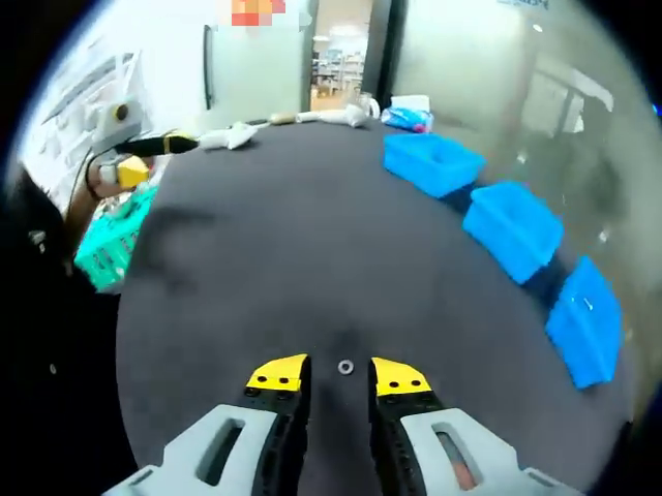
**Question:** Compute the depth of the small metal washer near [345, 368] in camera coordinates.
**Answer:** Depth: 13.5 centimetres.

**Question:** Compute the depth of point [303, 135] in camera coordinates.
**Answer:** Depth: 41.7 centimetres.

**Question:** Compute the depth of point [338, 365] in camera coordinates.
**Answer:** Depth: 13.6 centimetres.

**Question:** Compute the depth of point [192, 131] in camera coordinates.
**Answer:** Depth: 117.2 centimetres.

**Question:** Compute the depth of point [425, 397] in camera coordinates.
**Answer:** Depth: 6.5 centimetres.

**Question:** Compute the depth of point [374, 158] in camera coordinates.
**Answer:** Depth: 35.6 centimetres.

